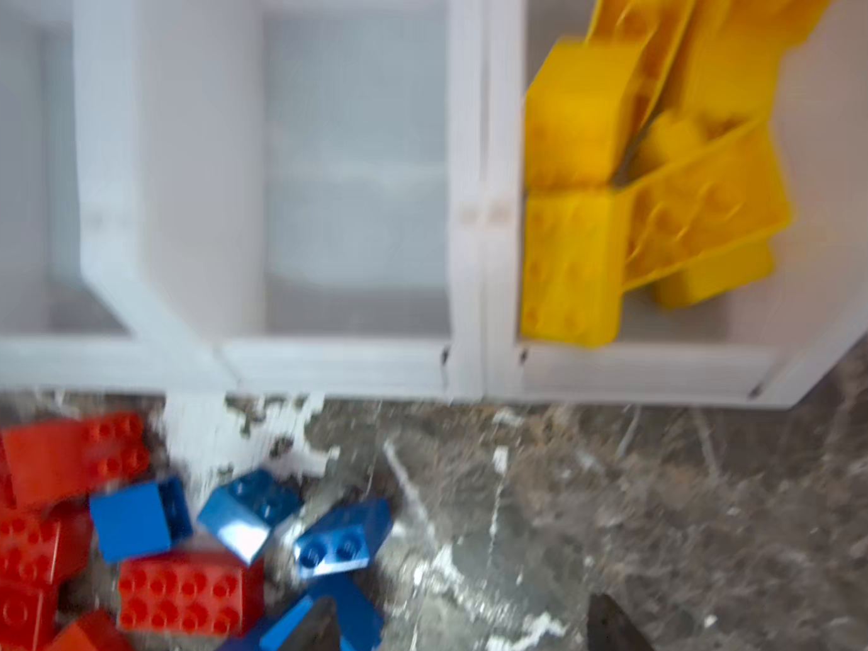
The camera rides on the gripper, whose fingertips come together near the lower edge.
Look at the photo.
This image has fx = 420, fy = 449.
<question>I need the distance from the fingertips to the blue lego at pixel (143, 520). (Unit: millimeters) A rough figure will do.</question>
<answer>The gap from the gripper tips to the blue lego at pixel (143, 520) is around 195 mm.</answer>
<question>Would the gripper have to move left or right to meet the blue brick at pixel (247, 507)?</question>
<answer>To bring the tool in line with the blue brick at pixel (247, 507), nudge it left.</answer>
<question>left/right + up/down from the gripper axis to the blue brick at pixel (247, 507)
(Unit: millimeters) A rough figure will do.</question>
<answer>In gripper coordinates, pointing the fingers straight at the blue brick at pixel (247, 507) calls for a shift of 95 mm left and 44 mm down.</answer>
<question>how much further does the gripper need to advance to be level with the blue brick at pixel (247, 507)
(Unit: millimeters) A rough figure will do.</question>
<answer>Along the tool axis, the blue brick at pixel (247, 507) sits beyond the tool tip by 81 mm.</answer>
